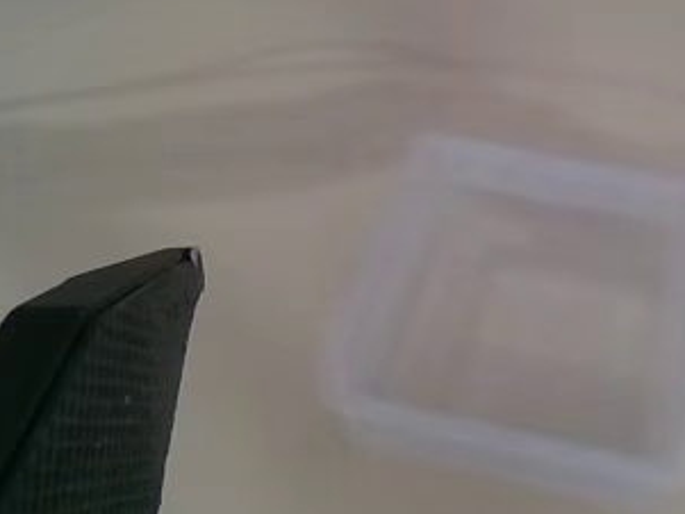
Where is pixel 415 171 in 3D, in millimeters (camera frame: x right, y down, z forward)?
(29, -34, 351)

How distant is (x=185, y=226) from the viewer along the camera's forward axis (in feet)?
1.090

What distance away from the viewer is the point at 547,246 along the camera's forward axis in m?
0.317

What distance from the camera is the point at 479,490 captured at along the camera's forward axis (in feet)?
0.806

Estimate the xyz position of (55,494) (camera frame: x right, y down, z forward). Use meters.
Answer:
(-0.021, 0.017, 0.068)

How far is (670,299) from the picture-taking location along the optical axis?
0.979ft

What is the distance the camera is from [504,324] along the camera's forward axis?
0.957ft

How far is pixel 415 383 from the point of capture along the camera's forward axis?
0.274m

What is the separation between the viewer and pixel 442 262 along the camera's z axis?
12.32 inches

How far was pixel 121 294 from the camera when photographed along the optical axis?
0.084m

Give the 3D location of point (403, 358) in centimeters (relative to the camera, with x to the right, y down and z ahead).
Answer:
(1.9, 3.1, 28.2)

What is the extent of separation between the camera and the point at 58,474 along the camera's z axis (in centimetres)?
6.9
